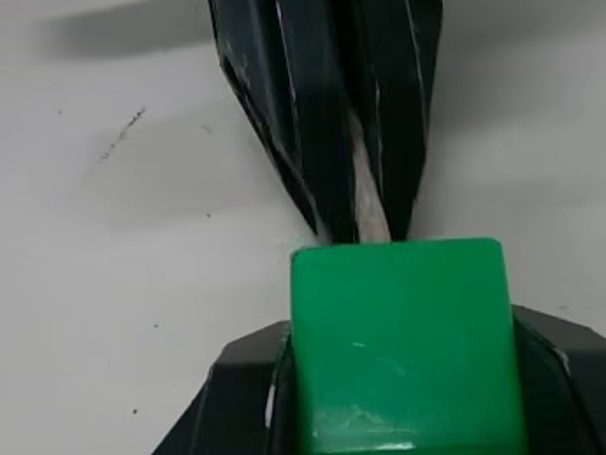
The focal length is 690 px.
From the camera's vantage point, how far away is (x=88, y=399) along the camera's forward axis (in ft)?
0.363

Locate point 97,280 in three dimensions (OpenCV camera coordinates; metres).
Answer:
(-0.036, 0.009, 0.123)

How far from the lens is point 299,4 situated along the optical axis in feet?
0.328

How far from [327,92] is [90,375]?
0.060 meters

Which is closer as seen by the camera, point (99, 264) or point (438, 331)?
point (438, 331)

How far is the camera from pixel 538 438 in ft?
0.246

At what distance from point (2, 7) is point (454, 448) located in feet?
0.467

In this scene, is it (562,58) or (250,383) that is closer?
(250,383)

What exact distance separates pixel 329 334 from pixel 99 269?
56mm

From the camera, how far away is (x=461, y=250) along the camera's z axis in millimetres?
88

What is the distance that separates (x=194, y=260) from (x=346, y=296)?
0.144 feet

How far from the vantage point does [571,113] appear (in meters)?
0.127

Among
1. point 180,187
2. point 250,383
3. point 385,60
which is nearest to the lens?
point 250,383

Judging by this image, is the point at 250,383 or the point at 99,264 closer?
the point at 250,383

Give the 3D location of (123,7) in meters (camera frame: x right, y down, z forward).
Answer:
(-0.039, -0.048, 0.158)

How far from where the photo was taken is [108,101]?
0.475 ft

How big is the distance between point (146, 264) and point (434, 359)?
61 mm

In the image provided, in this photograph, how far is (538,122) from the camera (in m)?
0.126

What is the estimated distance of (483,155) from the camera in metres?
0.123

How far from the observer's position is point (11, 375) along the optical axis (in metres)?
0.114

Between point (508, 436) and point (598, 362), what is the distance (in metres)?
0.014

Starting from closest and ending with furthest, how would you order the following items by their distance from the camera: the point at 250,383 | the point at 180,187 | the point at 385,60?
the point at 250,383 < the point at 385,60 < the point at 180,187

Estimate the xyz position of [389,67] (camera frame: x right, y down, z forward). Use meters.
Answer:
(0.013, -0.023, 0.101)
